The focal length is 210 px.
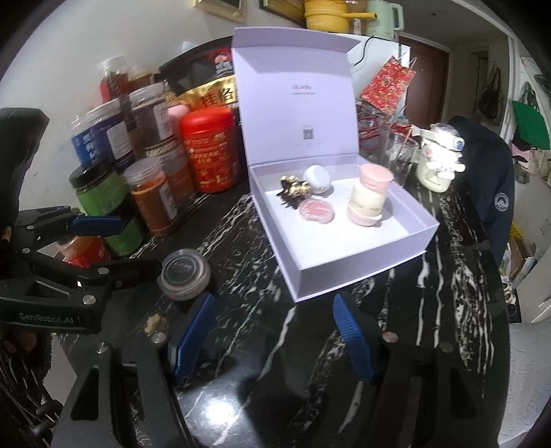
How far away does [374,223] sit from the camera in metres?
0.303

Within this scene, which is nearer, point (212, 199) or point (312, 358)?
point (312, 358)

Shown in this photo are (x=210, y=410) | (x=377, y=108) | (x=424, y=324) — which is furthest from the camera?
(x=377, y=108)

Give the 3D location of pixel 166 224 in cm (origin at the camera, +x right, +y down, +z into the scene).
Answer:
(-16.8, -2.2, 30.5)

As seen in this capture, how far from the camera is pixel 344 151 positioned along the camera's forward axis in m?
0.371

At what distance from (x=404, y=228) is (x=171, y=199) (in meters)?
0.381

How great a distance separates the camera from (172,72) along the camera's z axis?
0.288 m

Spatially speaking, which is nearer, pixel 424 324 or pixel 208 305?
pixel 208 305

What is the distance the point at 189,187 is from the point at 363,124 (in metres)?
0.401

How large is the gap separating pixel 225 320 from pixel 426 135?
0.531 metres

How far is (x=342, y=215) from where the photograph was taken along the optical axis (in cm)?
33.2

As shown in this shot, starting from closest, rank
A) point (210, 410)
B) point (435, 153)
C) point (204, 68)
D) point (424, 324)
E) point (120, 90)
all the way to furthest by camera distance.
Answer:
point (210, 410), point (424, 324), point (120, 90), point (204, 68), point (435, 153)

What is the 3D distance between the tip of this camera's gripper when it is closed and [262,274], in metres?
0.133

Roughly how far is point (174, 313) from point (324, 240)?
0.223 m

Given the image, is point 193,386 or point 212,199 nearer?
point 193,386

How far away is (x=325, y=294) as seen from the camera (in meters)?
0.238

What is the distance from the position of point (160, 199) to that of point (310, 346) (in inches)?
10.85

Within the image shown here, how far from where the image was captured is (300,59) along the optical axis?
274 mm

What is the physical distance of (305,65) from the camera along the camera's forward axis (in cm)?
28.1

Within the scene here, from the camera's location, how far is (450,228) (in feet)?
1.009

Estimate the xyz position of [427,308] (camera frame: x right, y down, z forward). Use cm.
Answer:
(19.9, 9.0, 20.7)

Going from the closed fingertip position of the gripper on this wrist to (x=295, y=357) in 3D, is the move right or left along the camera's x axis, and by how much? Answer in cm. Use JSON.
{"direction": "right", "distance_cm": 2.1}

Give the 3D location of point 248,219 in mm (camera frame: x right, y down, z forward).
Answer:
(-39, -30, 336)

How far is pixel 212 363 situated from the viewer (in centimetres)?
18.3

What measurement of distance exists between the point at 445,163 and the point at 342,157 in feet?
0.800

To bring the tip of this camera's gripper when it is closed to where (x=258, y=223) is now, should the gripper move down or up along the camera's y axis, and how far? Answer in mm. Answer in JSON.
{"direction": "up", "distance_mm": 59}

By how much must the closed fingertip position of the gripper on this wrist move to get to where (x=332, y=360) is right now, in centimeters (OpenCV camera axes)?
(5.8, 8.7, 5.2)
